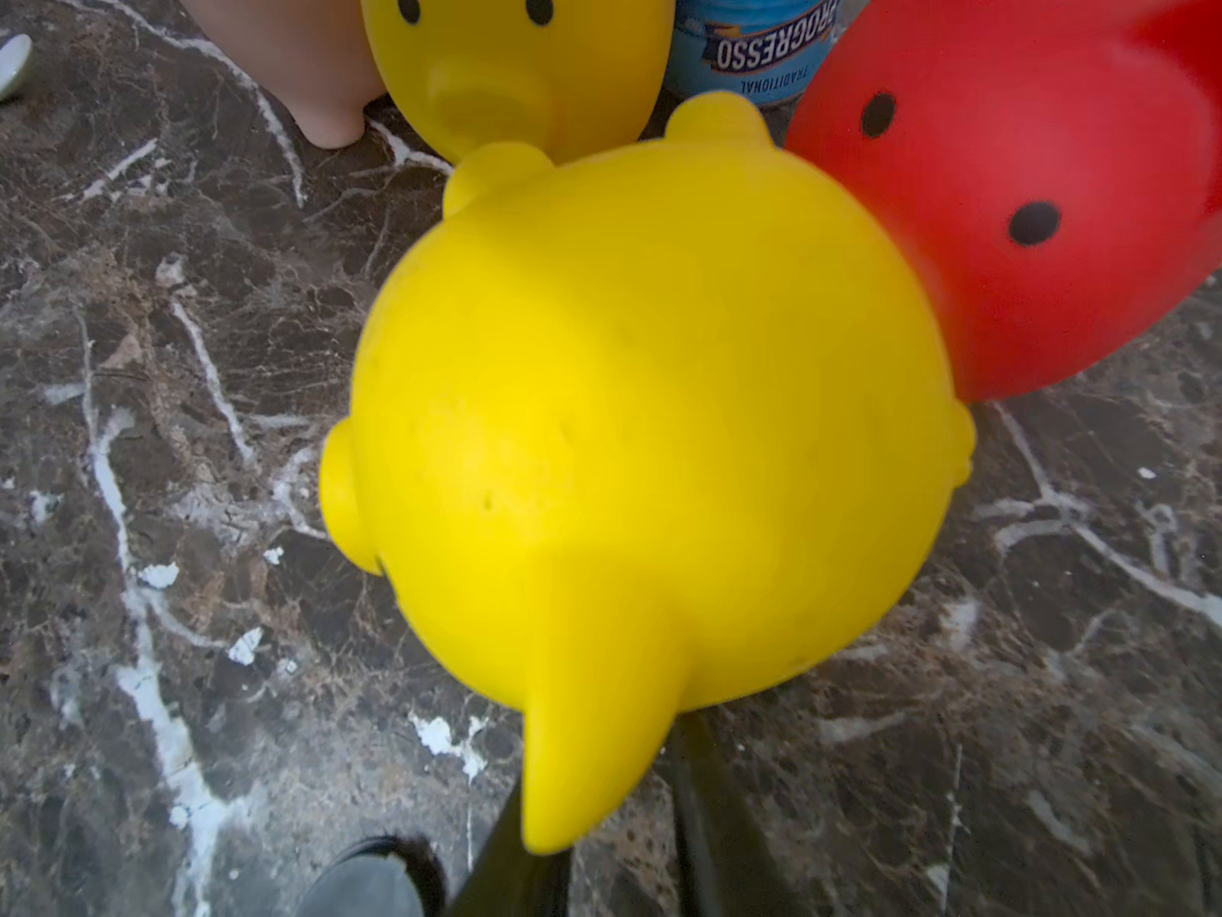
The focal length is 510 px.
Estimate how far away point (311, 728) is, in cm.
14.2
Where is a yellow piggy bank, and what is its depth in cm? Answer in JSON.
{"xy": [544, 74], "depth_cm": 14.5}
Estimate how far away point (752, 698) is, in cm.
14.0
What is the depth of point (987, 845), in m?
0.125
